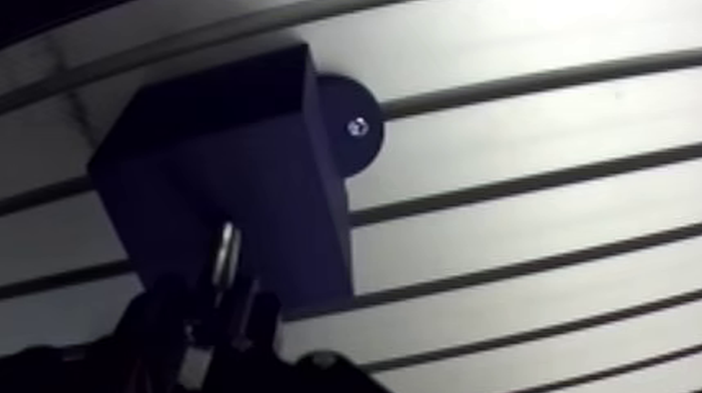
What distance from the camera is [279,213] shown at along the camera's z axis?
0.675 feet

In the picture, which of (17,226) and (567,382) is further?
(567,382)

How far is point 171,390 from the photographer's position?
5.83 inches

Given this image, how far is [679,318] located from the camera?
0.339m

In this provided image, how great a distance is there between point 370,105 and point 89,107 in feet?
0.398

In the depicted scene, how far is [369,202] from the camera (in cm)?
28.6

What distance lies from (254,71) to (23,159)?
0.405 feet

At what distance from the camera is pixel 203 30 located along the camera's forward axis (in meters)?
0.248

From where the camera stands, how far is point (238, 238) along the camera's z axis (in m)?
0.200

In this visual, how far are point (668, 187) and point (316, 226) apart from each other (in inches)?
7.52

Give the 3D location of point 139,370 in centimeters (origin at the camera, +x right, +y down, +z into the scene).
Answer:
(-4.6, 3.7, 12.7)

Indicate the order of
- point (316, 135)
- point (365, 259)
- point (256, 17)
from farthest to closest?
1. point (365, 259)
2. point (256, 17)
3. point (316, 135)

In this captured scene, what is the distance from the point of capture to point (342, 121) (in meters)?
0.253

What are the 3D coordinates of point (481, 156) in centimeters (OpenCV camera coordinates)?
(5.8, -1.8, 27.7)

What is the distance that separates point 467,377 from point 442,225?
11.0 centimetres

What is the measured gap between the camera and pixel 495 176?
282 mm

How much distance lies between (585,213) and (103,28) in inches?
9.33

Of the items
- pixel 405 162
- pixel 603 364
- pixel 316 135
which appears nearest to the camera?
pixel 316 135

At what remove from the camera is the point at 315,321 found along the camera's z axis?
324 mm

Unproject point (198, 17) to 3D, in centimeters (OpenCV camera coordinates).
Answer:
(-6.0, -7.2, 23.7)

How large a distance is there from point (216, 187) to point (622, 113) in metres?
0.185

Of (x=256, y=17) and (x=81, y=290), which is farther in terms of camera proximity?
(x=81, y=290)

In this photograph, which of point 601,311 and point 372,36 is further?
point 601,311
